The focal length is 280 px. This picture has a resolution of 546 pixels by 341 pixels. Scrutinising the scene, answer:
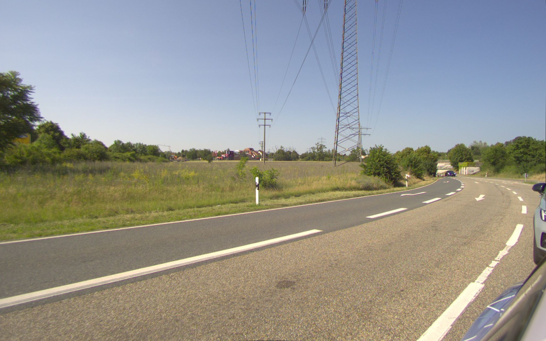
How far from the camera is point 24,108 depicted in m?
24.8

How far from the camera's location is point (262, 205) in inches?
434

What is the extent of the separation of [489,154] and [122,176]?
93692 mm

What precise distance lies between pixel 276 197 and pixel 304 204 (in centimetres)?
236

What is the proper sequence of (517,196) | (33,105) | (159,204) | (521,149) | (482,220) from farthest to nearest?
(521,149) → (33,105) → (517,196) → (159,204) → (482,220)

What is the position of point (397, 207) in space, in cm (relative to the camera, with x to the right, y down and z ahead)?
(509, 152, 1121)

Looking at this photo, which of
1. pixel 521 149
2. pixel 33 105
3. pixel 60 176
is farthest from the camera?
pixel 521 149

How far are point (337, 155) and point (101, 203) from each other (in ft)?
211

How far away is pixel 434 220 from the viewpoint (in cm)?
832

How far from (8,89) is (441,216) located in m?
34.3

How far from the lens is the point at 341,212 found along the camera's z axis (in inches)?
385

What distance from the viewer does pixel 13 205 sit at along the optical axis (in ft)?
29.8

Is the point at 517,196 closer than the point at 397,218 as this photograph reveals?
No

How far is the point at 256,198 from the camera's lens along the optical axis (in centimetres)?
1120

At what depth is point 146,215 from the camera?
8.68m

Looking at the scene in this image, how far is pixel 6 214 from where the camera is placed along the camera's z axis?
774cm

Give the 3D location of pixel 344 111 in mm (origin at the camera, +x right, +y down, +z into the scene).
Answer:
(16953, -12073, 63897)

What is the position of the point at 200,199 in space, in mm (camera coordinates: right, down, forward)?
(-2994, 1351, 12286)

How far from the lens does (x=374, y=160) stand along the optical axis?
29600 mm

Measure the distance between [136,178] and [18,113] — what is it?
40.7ft

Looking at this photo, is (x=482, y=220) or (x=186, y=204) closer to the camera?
(x=482, y=220)

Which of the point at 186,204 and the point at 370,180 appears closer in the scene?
the point at 186,204

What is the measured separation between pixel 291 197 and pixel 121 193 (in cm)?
783
